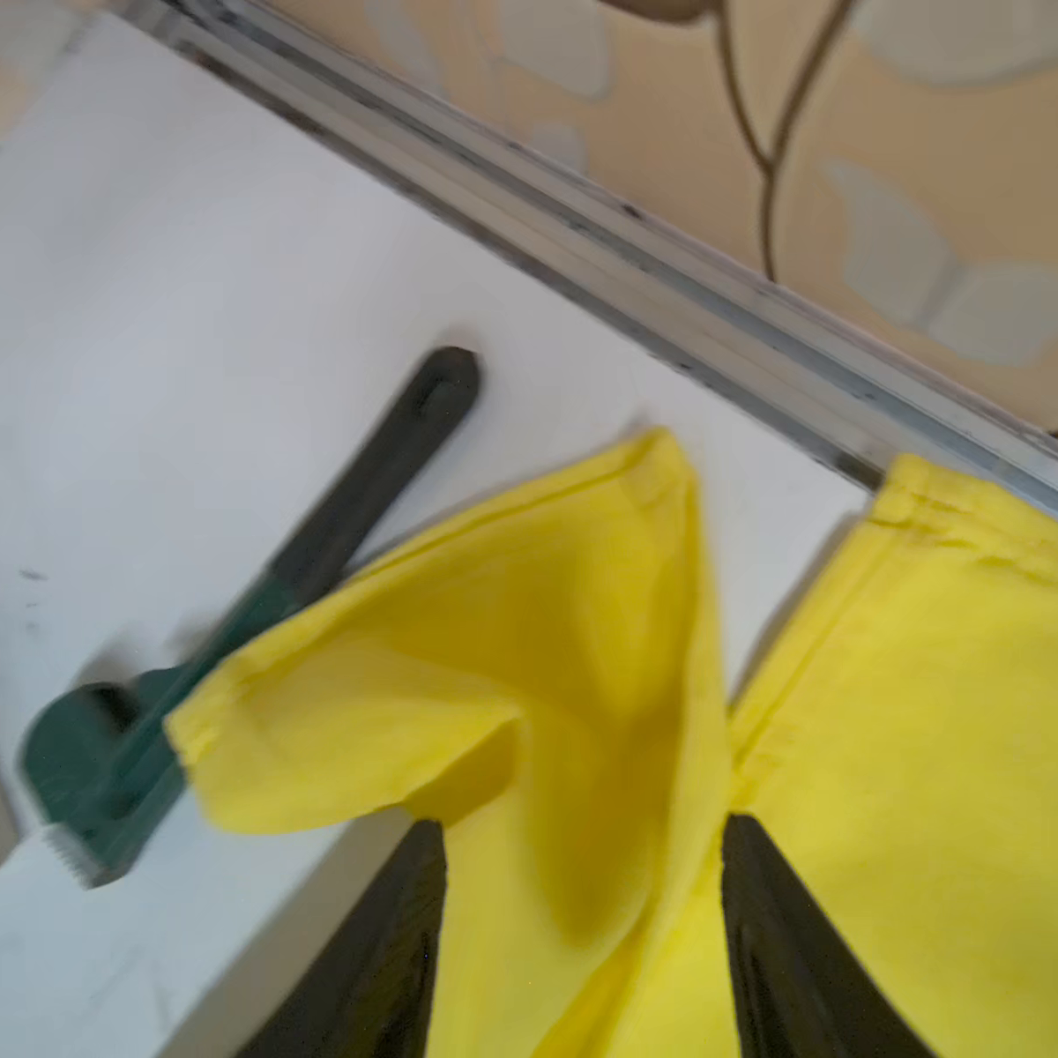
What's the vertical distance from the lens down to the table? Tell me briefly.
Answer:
It's 20.5 cm up.
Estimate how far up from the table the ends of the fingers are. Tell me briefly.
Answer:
The drop is 10.5 cm.
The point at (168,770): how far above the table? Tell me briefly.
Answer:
Its height is 1.6 cm.
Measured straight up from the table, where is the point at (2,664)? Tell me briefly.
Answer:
Its height is 0.0 cm.
